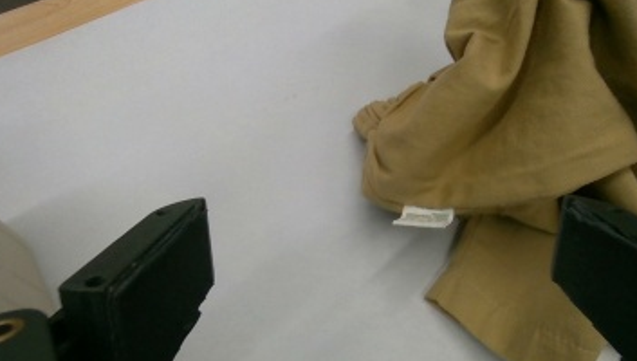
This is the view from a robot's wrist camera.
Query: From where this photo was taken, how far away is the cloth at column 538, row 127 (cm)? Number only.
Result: 15.8
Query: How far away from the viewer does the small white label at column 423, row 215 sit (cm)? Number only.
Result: 18.7
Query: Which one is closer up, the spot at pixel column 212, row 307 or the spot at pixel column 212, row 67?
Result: spot at pixel column 212, row 307
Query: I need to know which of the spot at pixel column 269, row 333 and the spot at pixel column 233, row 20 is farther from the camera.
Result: spot at pixel column 233, row 20
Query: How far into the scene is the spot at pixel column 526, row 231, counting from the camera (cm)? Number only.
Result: 19.7
